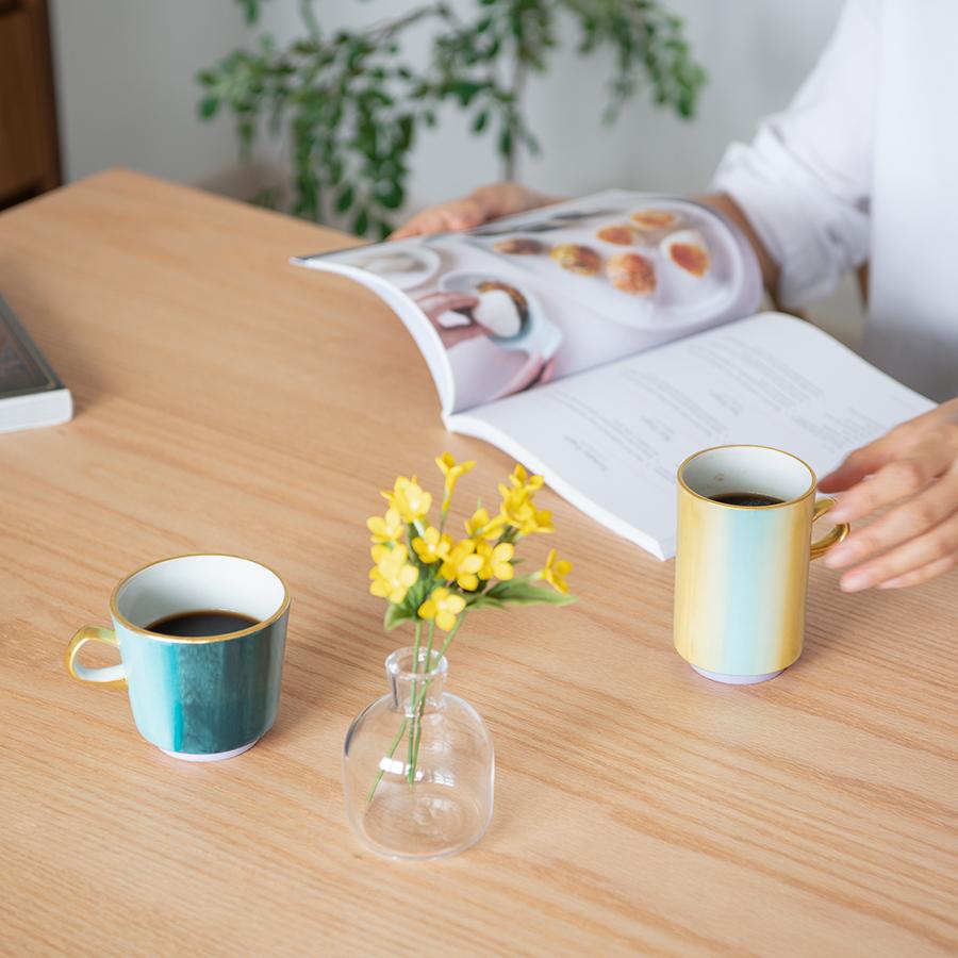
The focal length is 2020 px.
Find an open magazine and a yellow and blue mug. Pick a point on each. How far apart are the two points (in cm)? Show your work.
Open magazine: pixel (623, 350), depth ≈ 121.0 cm
Yellow and blue mug: pixel (745, 561), depth ≈ 91.2 cm
Gap across the image ≈ 11.9 cm
Depth gap = 121.0 - 91.2 = 29.8 cm
Distance = √(gap across the image² + depth gap²) = √(11.9² + 29.8²) = 32.1 cm
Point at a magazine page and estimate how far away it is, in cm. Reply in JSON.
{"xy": [690, 415], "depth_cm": 115.0}
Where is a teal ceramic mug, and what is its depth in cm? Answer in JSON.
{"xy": [202, 666], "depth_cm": 87.0}
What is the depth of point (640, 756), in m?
0.917
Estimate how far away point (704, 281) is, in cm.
124.9
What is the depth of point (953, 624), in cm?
100.6
